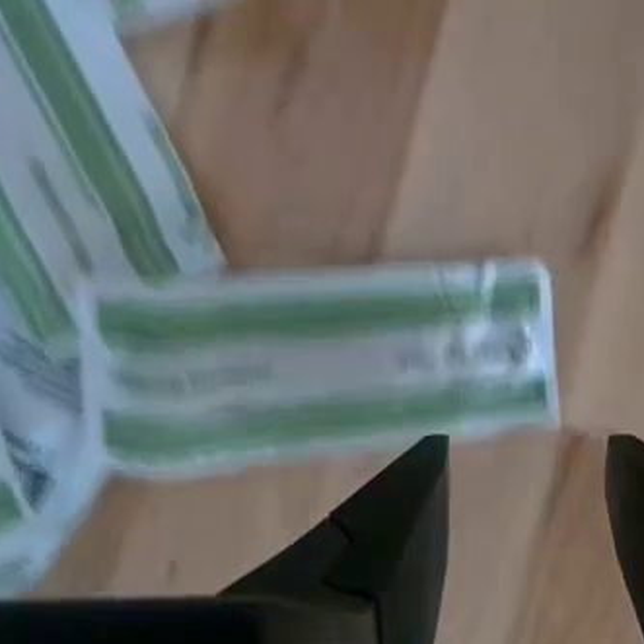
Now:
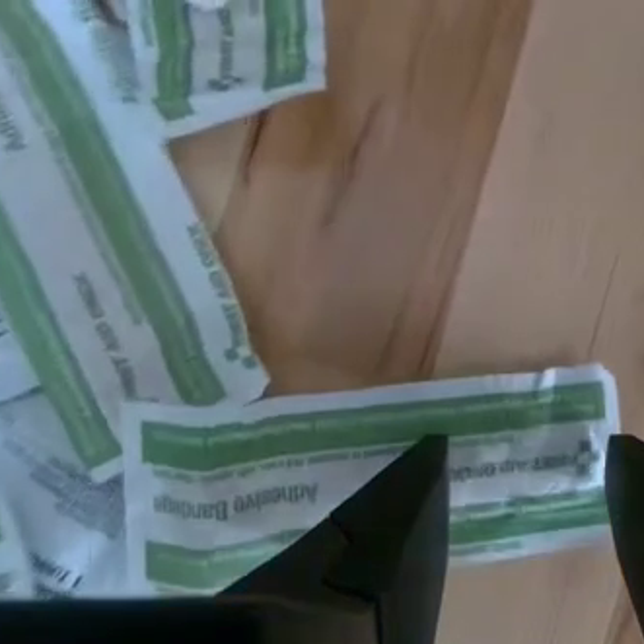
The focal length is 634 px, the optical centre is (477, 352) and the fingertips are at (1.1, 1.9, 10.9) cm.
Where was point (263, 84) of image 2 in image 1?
out of view
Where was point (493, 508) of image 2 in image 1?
[434, 389]
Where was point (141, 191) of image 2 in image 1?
[95, 83]
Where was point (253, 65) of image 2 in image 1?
out of view
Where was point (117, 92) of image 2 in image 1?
out of view
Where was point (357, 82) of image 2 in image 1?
out of view
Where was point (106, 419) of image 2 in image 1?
[61, 298]
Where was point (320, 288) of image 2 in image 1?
[273, 174]
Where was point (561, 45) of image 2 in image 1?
out of view
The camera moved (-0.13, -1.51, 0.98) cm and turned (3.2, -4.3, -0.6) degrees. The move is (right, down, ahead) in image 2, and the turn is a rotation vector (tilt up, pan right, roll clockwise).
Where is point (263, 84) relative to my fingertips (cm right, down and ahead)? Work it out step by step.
In image 1: out of view, so can't triangulate
Depth by eye ≈ 10.6 cm
Right of the camera = (x - centre x) × depth / focal length = (263 - 477) × 10.6 / 634 = -3.6 cm
Down from the camera = (y - centre y) × depth / focal length = (84 - 352) × 10.6 / 634 = -4.5 cm
From the fingertips = (right, down, depth) - fingertips = (-3.6, -4.5, 10.6) - (1.1, 1.9, 10.9) = (-4.7, -6.4, -0.3) cm
Between the fingers? no
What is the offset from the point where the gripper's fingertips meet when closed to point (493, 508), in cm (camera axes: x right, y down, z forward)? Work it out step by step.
In image 1: (434, 389)
Lens distortion: small
With the camera's turn undone = (434, 389) rotated by (-3.2, 4.3, 0.6) degrees = (481, 424)
Parallax in y = 424 - 508 = -84 px
Pixels from centre = 424 - 352 = 72 px
Depth = (focal length × move down - pixels from centre × move ahead) / parallax = (634 × (-1.51) - 72 × 0.98) / (-84) = (-957.34 - 70.56) / (-84) = -1027.9 / (-84) = 12.2 cm
Right of the camera = (x - centre x) × depth / focal length = (493 - 477) × 12.2 / 634 = 0.3 cm
Down from the camera = (y - centre y) × depth / focal length = (508 - 352) × 12.2 / 634 = 3.0 cm
From the fingertips = (right, down, depth) - fingertips = (0.3, 3.0, 12.2) - (1.1, 1.9, 10.9) = (-0.8, 1.1, 1.3) cm
Between the fingers? maybe
